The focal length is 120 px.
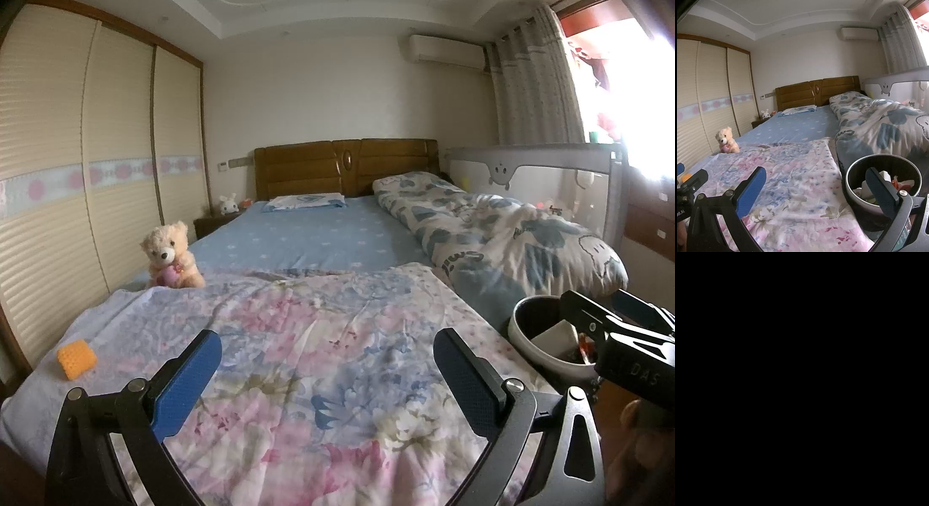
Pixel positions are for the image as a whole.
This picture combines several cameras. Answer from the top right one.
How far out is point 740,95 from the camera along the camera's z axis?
220.6 centimetres

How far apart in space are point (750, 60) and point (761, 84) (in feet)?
2.57

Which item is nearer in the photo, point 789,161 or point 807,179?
point 807,179

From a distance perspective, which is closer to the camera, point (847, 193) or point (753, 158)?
point (847, 193)

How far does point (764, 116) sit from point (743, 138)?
1.35m

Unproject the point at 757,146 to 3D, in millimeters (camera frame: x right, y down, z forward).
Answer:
(-339, 147, 836)

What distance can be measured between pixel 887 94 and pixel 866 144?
1.18 metres

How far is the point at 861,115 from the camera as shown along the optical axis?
32.86 inches

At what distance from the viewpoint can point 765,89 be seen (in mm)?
2616

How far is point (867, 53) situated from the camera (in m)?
1.95

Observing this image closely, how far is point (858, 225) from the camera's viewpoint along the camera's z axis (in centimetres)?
13.7

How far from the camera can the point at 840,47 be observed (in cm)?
205.3

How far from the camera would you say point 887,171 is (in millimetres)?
283

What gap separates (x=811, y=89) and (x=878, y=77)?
53.73 inches

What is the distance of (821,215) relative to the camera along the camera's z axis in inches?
7.10

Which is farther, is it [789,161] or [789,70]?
[789,70]

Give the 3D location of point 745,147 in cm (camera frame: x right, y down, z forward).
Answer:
(-43.6, 15.9, 82.2)
